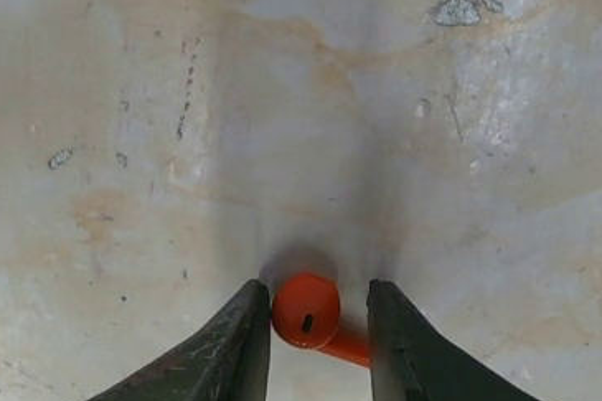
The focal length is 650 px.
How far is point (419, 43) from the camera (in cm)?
12.4
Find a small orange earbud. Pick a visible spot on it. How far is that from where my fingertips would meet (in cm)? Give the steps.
Where the fingertips would meet: pixel (321, 291), depth ≈ 14.9 cm
Small orange earbud: pixel (307, 306), depth ≈ 14.5 cm
Ahead = object depth - fingertip depth = 14.5 - 14.9 = -0.4 cm
Right of the fingertips ≈ -0.3 cm
Down from the fingertips ≈ 0.3 cm
Total distance = sqrt(ahead^2 + right^2 + down^2) = sqrt((-0.4)^2 + (-0.3)^2 + 0.3^2) = 0.6 cm
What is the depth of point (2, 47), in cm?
12.4
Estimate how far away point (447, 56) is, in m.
0.12
